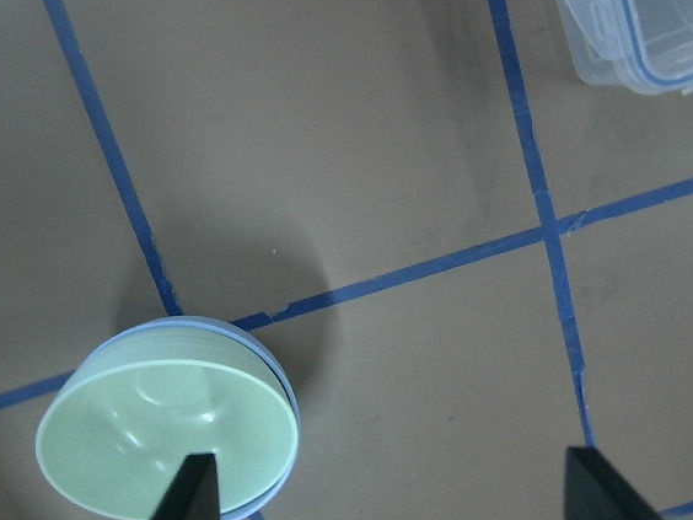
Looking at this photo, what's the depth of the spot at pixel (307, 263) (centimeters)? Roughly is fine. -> approx. 37 centimeters
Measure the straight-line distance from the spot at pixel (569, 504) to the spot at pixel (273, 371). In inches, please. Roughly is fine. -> approx. 8 inches
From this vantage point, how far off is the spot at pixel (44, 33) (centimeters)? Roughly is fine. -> approx. 32 centimeters
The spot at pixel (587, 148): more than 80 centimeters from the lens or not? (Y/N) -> N
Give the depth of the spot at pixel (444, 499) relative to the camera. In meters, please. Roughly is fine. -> approx. 0.42 meters
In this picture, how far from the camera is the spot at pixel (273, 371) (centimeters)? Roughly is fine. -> approx. 33 centimeters
